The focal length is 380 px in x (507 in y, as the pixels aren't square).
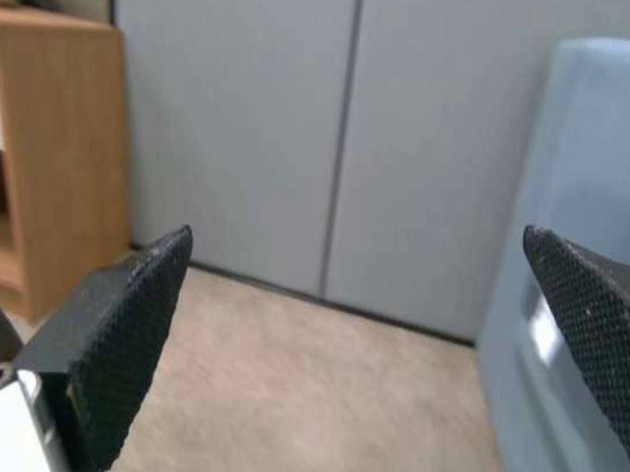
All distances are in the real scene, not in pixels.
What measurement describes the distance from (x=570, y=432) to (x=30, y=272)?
0.93m

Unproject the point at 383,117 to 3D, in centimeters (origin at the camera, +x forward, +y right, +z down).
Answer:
(77.5, 14.1, -18.4)

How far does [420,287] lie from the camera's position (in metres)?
0.87

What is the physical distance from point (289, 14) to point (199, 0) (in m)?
0.20

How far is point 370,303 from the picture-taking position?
91.7 centimetres

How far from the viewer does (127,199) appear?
3.319 feet

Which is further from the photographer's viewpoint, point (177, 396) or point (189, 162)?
point (189, 162)

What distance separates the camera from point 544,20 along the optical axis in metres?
0.65

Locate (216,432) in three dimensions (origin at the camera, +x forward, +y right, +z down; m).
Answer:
(0.635, -0.164, 0.246)

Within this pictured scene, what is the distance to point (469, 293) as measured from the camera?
0.84m

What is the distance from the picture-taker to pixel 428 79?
0.73 meters

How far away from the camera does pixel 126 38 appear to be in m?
0.87

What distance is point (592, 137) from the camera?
1.756 feet

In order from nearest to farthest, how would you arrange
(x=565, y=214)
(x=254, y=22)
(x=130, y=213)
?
(x=565, y=214) → (x=254, y=22) → (x=130, y=213)

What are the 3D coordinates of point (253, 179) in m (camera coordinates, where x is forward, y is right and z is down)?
(0.905, -0.146, -0.102)

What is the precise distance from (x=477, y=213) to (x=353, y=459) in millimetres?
446

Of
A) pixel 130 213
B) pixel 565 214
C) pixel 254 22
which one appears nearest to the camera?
pixel 565 214

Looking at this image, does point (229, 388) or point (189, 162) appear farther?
point (189, 162)

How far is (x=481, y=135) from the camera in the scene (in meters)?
0.73

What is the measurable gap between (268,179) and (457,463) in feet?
1.92

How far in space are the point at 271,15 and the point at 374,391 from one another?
1.992ft

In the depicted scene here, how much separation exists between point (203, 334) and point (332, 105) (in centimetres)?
46.1
